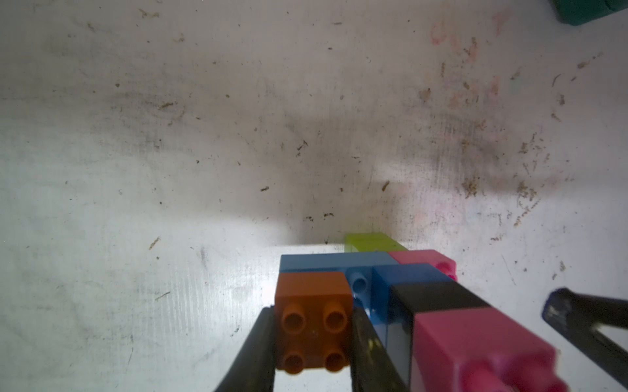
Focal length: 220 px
Prompt: How far is the orange brick from me, looking through this camera in centimeters? Digits only.
Response: 8.6

Prompt: Would the orange brick make it through a 1 centimetre-wide passage? Write 1 for yes and 0 for no.
Response: 0

